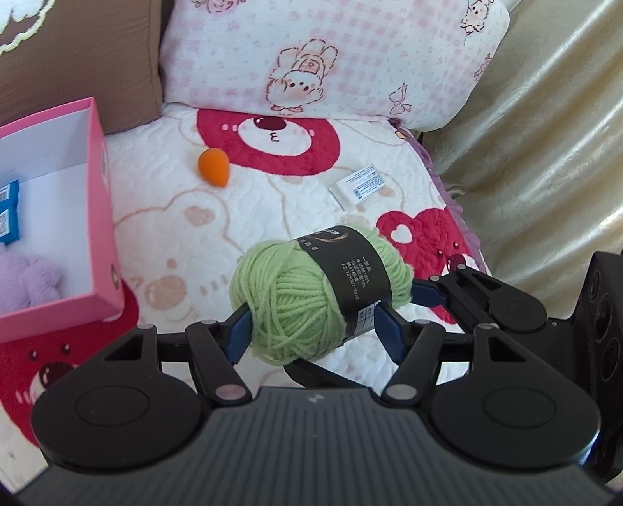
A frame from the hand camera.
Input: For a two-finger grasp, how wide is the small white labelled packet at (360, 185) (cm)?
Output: 4.4 cm
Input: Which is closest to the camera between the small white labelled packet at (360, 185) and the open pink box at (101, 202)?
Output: the open pink box
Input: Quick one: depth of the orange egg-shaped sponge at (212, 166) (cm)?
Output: 32.9 cm
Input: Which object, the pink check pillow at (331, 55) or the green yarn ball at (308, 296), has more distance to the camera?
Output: the pink check pillow
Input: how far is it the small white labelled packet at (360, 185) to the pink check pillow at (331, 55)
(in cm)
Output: 20.4 cm
